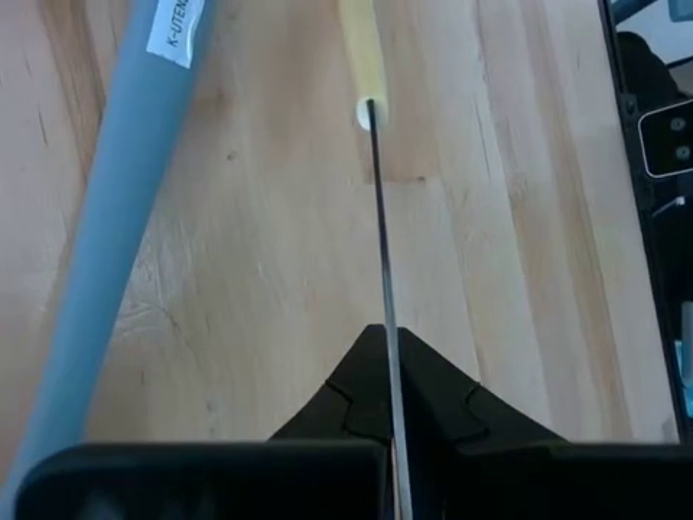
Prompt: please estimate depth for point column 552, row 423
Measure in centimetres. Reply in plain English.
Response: It's about 23.8 centimeters away.

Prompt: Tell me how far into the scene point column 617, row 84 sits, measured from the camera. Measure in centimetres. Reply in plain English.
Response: The depth is 31.6 centimeters.

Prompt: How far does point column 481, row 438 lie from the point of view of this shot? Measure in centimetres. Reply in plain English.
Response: Estimated at 5.9 centimeters.

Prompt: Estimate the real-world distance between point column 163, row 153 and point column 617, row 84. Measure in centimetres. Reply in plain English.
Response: The distance is about 31.3 centimeters.

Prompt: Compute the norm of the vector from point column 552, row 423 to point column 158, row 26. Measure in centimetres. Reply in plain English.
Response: Estimated: 24.3 centimeters.

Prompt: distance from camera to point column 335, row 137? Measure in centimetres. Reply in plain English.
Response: Estimated at 17.7 centimeters.

